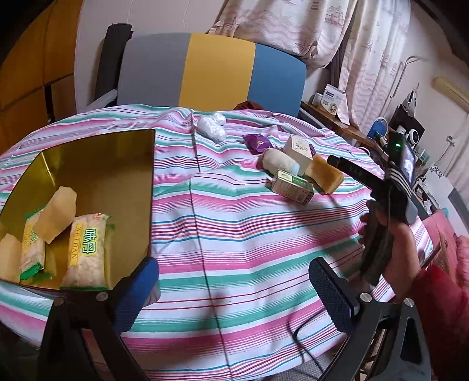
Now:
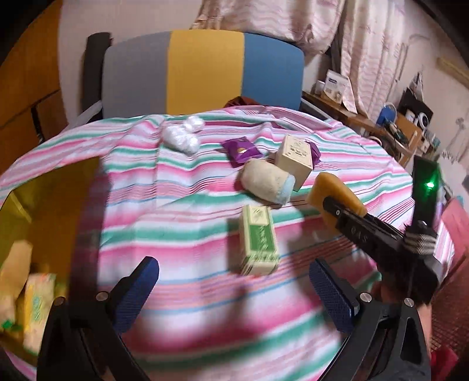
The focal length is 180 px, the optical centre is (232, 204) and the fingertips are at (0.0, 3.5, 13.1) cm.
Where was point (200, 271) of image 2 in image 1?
[239, 216]
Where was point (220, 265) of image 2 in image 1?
[254, 212]
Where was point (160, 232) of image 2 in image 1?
[210, 186]
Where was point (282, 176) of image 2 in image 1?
[292, 161]
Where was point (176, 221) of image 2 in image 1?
[220, 181]
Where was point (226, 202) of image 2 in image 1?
[252, 175]
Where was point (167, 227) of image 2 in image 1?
[215, 184]
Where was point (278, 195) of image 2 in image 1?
[288, 174]
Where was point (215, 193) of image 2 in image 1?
[244, 168]
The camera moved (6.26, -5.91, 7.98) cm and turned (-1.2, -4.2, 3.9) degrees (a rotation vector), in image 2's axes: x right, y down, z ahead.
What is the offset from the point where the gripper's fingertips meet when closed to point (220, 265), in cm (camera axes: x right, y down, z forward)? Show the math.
Match in image 1: (254, 212)
Lens distortion: small
Without the rotation = (254, 212) rotated by (1.2, 4.2, -3.9) degrees = (268, 206)
Shift in y = 206 - 265 = -59 px
Pixels from centre = 206 - 204 = 2 px
Depth = (focal length * move down - pixels from centre * move ahead) / shift = (180 * (-5.91) - 2 * 7.98) / (-59) = (-1063.8 - 15.96) / (-59) = -1079.76 / (-59) = 18.3 cm
Right of the camera ≈ -1.3 cm
Down from the camera ≈ 6.4 cm
From the fingertips = (right, down, depth) - fingertips = (-1.3, 6.4, 18.3) - (0.0, 3.5, 13.1) = (-1.3, 2.9, 5.2) cm
Between the fingers? no
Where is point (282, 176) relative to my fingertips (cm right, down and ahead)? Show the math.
Match in image 1: (292, 161)
Lens distortion: too large to triangulate
Estimated depth ≈ 23.0 cm
Right of the camera ≈ 6.5 cm
Down from the camera ≈ -3.8 cm
From the fingertips = (right, down, depth) - fingertips = (6.5, -3.8, 23.0) - (0.0, 3.5, 13.1) = (6.5, -7.3, 9.9) cm
Between the fingers? no
